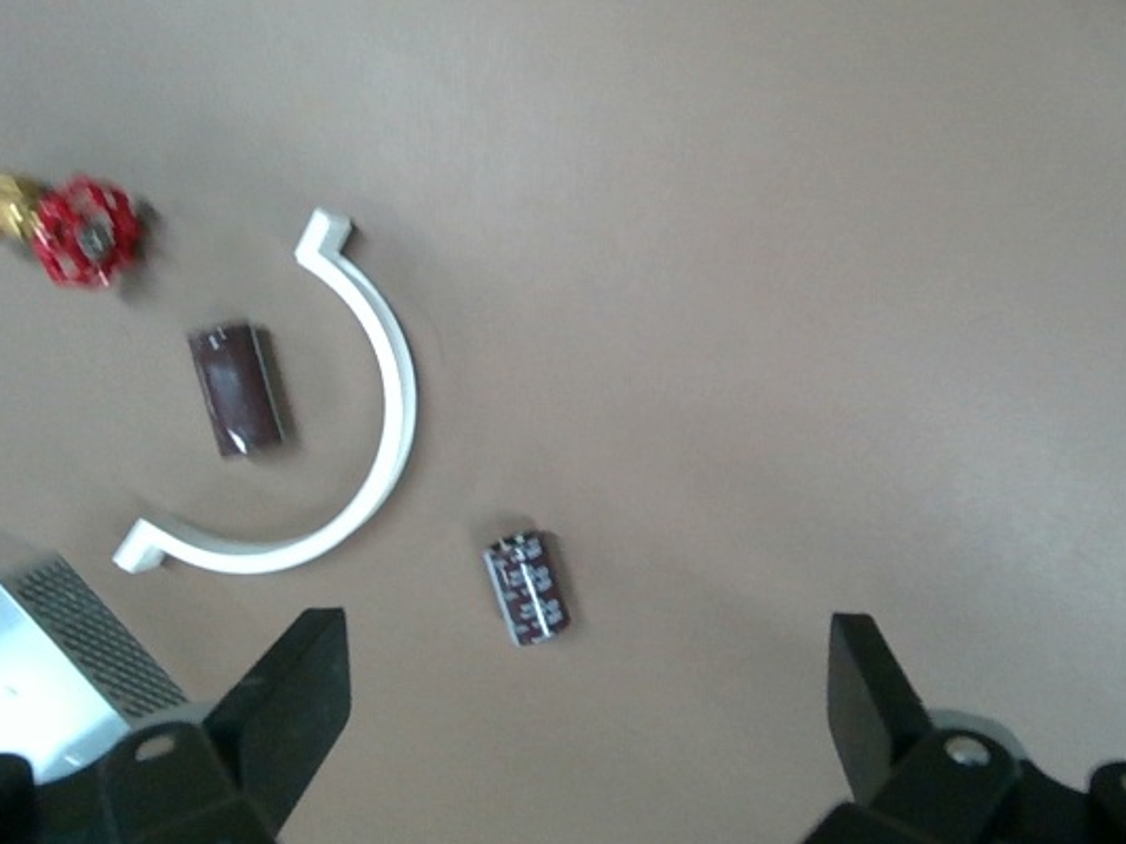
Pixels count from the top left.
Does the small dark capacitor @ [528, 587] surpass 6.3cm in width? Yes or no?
No
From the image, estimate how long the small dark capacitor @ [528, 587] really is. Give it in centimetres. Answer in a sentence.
The longest measurement of the small dark capacitor @ [528, 587] is around 5.1cm.
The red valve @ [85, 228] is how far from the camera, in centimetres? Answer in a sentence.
Relative to the camera, the red valve @ [85, 228] sits at a depth of 36.7cm.
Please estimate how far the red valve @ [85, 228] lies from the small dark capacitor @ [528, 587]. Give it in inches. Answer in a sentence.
A straight line from the red valve @ [85, 228] to the small dark capacitor @ [528, 587] would be 10.2in long.
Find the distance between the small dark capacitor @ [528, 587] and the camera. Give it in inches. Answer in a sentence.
From the lens, the small dark capacitor @ [528, 587] is about 14.9in away.
